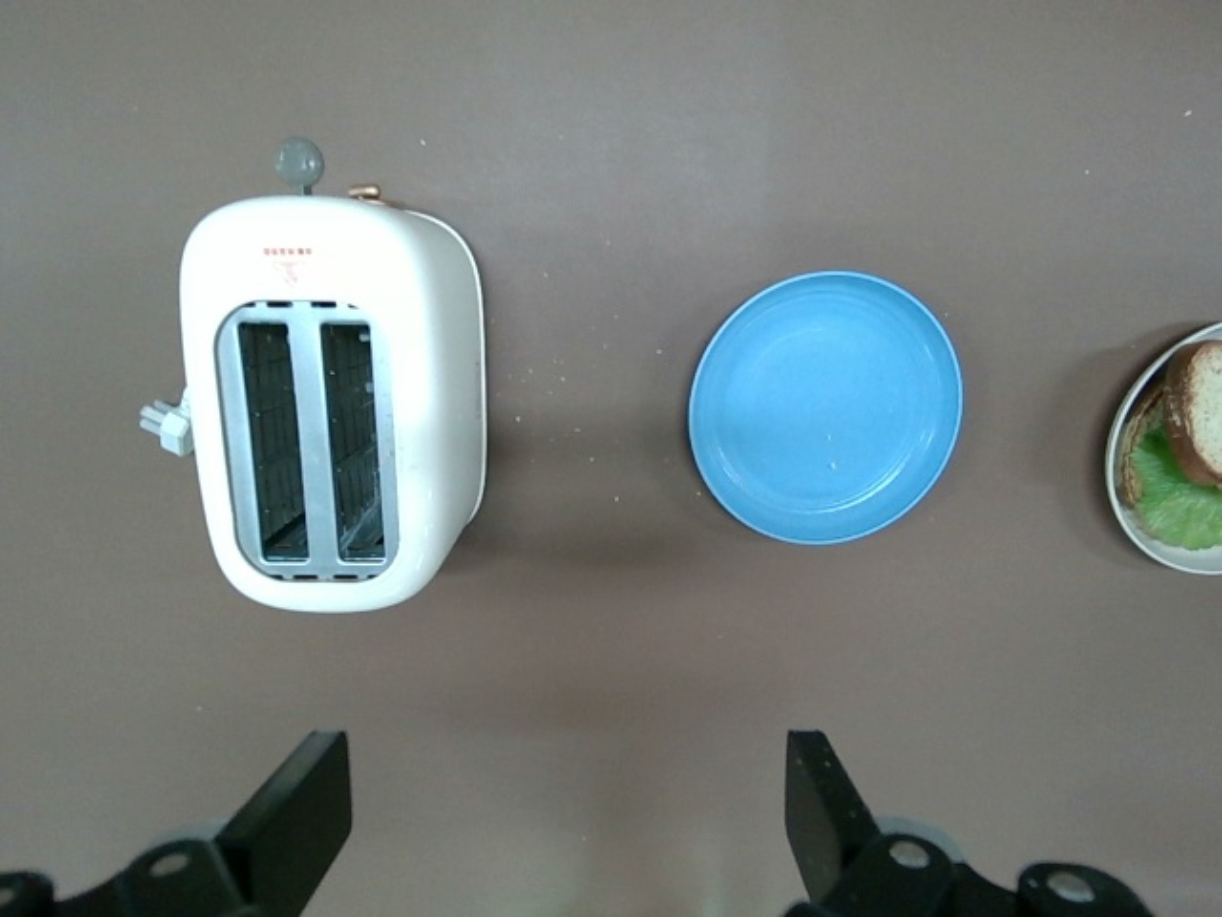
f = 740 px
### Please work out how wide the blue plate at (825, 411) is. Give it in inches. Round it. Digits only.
8

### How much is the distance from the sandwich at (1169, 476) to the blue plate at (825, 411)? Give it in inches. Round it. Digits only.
10

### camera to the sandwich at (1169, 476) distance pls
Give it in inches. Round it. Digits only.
21

